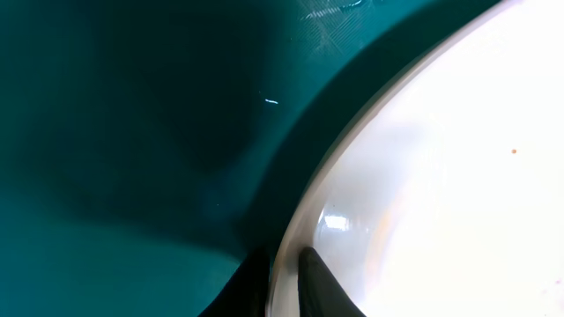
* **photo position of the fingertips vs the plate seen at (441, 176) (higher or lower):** lower
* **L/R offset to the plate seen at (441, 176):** 4.9 cm to the right
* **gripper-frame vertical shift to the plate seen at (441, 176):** 2.9 cm up
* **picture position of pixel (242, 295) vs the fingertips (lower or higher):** lower
